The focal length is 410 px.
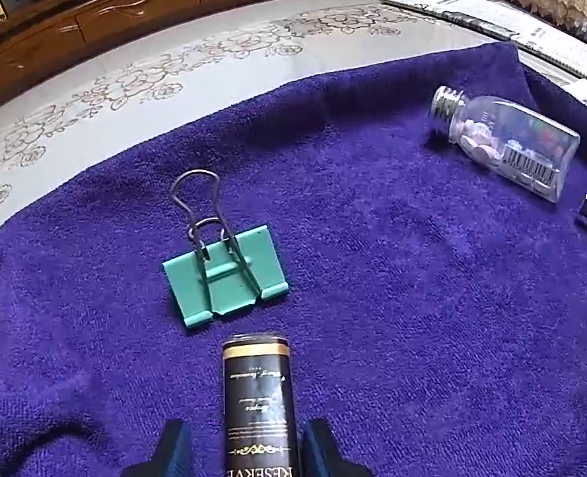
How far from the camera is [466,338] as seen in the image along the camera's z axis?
0.455 feet

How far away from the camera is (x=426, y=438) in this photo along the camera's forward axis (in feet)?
0.38

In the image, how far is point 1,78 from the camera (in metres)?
1.37

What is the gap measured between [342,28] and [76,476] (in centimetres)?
41.3

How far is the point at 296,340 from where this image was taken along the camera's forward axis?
142mm

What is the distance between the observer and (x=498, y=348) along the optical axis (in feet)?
0.44

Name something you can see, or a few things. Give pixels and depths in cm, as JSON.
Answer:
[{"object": "purple towel", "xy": [418, 346], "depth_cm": 13.8}, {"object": "green clip", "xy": [226, 283], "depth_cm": 14.8}, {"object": "bottle", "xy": [507, 151], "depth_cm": 18.8}, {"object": "brown lighter", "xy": [263, 462], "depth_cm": 10.3}]

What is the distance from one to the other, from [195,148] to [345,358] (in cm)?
11.7

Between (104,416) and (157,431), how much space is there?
0.070ft

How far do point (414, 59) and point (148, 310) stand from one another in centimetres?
20.7

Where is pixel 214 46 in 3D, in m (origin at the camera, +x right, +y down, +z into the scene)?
(-0.068, -0.188, 0.356)

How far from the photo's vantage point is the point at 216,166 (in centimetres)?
19.2

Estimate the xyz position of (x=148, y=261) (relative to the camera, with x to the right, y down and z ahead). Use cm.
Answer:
(-6.2, 0.9, 16.7)

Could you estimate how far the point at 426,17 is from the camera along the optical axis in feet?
1.33

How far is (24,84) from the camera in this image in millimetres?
1458

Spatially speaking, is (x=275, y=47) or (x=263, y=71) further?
(x=275, y=47)

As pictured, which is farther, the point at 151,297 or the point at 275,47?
the point at 275,47

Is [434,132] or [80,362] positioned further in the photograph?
[434,132]
